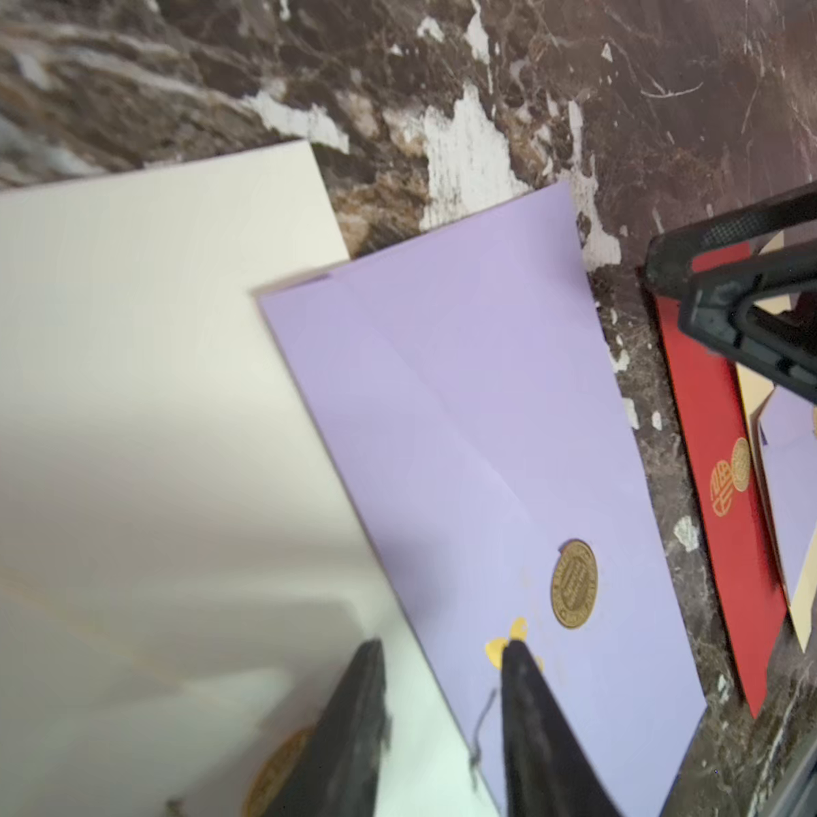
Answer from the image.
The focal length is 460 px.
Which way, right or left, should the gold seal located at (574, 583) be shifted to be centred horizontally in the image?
left
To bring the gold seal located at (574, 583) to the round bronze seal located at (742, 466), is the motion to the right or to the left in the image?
right
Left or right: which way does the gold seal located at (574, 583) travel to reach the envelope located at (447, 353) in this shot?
left
